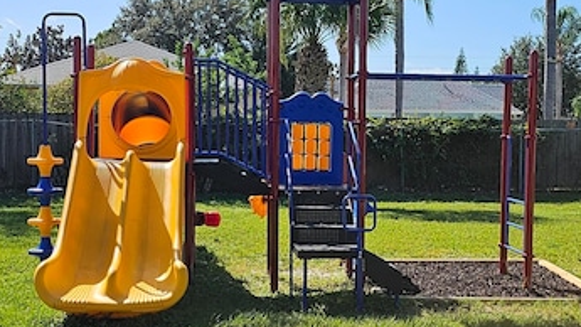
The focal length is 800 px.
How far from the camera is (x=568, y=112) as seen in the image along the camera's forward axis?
159 feet

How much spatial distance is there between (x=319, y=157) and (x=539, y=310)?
4018 millimetres

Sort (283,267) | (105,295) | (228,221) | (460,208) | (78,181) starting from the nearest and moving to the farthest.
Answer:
1. (105,295)
2. (78,181)
3. (283,267)
4. (228,221)
5. (460,208)

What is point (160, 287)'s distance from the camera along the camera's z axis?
5947mm

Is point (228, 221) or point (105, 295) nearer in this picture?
point (105, 295)

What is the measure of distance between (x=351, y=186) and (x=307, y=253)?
1163 mm

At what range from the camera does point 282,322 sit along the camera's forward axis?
5.86 meters

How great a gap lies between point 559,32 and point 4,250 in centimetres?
3460

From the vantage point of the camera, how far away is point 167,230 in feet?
21.3

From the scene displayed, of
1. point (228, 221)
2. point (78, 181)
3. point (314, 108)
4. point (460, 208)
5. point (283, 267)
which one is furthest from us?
point (460, 208)

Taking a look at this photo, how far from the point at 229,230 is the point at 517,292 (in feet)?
16.4

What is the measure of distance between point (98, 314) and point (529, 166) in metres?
4.05

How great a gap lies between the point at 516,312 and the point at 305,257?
1.73 metres

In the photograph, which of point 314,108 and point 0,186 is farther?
point 0,186

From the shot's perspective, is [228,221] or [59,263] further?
[228,221]

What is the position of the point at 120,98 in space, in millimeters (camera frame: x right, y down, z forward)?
(-1786, -682, 8521)

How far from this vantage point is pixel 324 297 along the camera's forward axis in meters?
6.94

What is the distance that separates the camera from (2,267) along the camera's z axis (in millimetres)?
7890

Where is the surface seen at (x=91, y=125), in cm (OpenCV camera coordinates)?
(-198, -38, 810)

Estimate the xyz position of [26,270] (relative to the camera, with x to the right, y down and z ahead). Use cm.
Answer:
(-253, 102, 776)

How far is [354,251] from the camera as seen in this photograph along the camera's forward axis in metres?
6.48

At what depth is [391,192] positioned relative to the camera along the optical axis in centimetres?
1715

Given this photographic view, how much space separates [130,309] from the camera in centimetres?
564
